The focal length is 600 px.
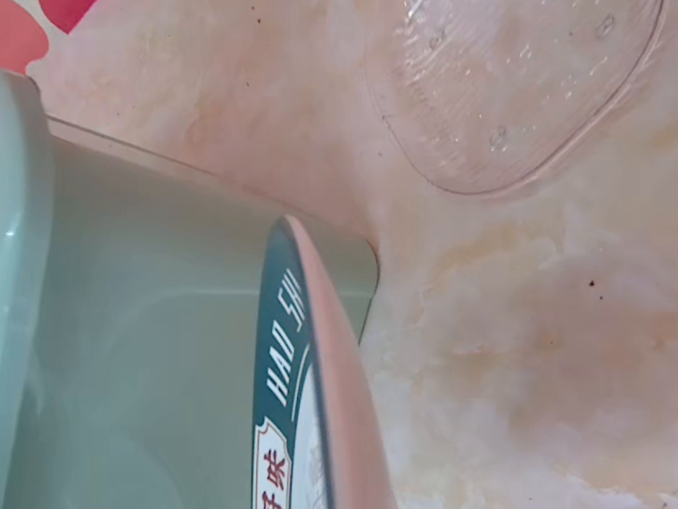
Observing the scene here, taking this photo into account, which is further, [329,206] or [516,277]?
[329,206]

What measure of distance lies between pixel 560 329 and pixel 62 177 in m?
0.200

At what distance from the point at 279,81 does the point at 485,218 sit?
188 millimetres

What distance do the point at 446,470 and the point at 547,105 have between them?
0.564ft

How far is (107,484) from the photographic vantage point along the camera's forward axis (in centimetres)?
23.8

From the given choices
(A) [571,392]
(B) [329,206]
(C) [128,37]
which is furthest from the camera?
(C) [128,37]

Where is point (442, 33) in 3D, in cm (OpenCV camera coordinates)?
(5.7, -10.8, 32.3)

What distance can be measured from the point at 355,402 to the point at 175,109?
45.4 centimetres

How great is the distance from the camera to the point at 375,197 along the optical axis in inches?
13.54

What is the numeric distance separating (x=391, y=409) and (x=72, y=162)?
0.192 meters

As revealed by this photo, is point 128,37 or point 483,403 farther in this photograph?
point 128,37

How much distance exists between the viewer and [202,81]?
1.575ft

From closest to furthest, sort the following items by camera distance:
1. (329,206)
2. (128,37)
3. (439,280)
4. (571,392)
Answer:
(571,392) → (439,280) → (329,206) → (128,37)

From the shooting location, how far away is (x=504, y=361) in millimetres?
274

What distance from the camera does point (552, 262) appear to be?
0.864 feet

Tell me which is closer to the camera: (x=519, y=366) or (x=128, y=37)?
(x=519, y=366)

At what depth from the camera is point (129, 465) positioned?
243mm

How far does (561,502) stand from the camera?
246mm

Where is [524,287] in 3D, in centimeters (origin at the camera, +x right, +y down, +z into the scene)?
(8.8, 1.5, 27.2)

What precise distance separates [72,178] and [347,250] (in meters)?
0.152

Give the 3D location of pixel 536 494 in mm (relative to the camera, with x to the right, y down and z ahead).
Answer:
(90, 102, 254)

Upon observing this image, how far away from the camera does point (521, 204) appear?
27.8cm

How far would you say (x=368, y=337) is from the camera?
335 mm
